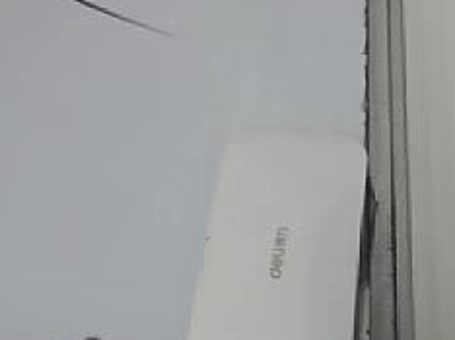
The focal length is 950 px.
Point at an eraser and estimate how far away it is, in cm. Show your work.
Location: (275, 292)
Edges: (197, 278), (358, 294)
Apparent size = sqrt((358 - 197)^2 + (294 - 278)^2) = 162 px
Real size: about 5.9 cm
Distance = focal length * real size / apparent size = 950 * 5.9 / 162 = 34.6 cm
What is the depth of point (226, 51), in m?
0.464
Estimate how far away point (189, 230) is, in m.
0.405
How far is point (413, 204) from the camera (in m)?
0.411
